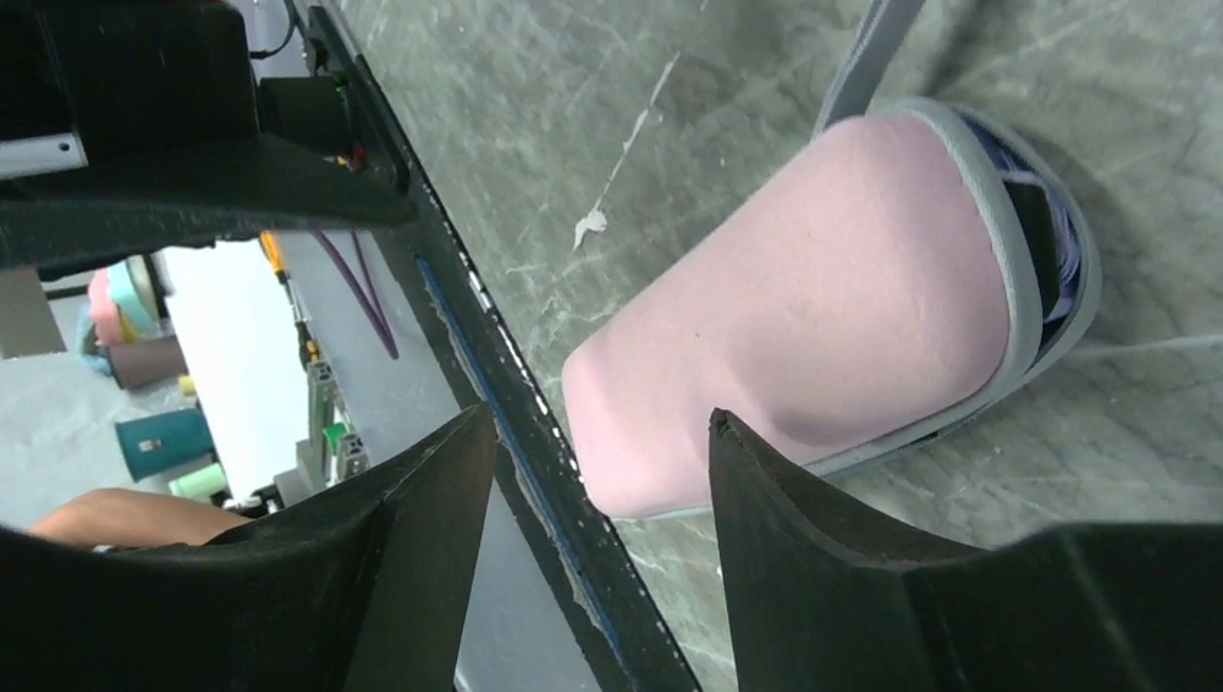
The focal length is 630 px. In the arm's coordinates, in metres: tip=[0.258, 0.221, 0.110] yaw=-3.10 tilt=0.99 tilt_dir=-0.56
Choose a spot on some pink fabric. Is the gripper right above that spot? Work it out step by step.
Pink fabric: pixel (821, 325)
Going straight down, the gripper lands at: (713, 379)
Error right in the picture ≈ 0.031 m
Error up in the picture ≈ 0.025 m
Picture right, in the arm's axes = (cos(yaw), sin(yaw)) = (cos(-3.10), sin(-3.10)) = (-0.999, -0.042)
Picture up, in the arm's axes = (-sin(yaw), cos(yaw)) = (0.042, -0.999)
Move = error right · picture right + error up · picture up = 0.031 · (-0.999, -0.042) + 0.025 · (0.042, -0.999) = (-0.030, -0.026) m
New position = tip + move = (0.258, 0.221) + (-0.030, -0.026) = (0.228, 0.195) m
Length of the move = √((-0.030)² + (-0.026)²) = 0.040 m
Lined up (within 0.02 m)? 0.040 ≥ 0.02, so no
